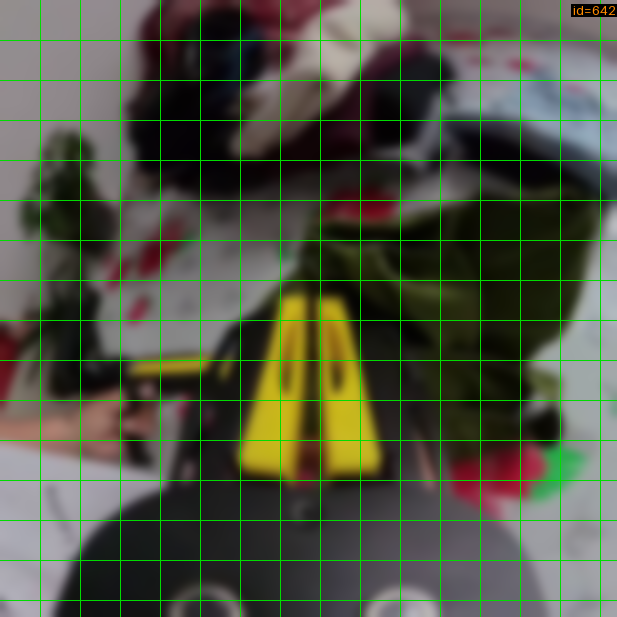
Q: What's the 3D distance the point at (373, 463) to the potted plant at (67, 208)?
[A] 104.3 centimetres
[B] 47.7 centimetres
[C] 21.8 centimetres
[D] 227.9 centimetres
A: [A] 104.3 centimetres
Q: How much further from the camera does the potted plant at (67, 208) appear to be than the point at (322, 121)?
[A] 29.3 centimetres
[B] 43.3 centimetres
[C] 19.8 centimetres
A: [A] 29.3 centimetres
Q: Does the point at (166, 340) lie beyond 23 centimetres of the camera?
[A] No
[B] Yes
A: [B] Yes
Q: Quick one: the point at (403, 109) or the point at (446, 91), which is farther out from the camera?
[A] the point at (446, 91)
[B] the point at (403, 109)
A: [A] the point at (446, 91)
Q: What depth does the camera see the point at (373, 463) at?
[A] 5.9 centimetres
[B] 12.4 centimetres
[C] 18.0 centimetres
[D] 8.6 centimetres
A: [A] 5.9 centimetres
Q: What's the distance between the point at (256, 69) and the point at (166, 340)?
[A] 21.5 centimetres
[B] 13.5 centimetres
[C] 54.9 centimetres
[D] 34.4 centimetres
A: [C] 54.9 centimetres
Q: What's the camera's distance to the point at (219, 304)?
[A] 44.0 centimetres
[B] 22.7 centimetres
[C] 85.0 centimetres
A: [A] 44.0 centimetres
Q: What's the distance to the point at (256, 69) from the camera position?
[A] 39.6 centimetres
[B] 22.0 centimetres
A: [A] 39.6 centimetres
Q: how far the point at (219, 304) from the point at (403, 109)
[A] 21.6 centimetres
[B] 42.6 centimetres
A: [B] 42.6 centimetres
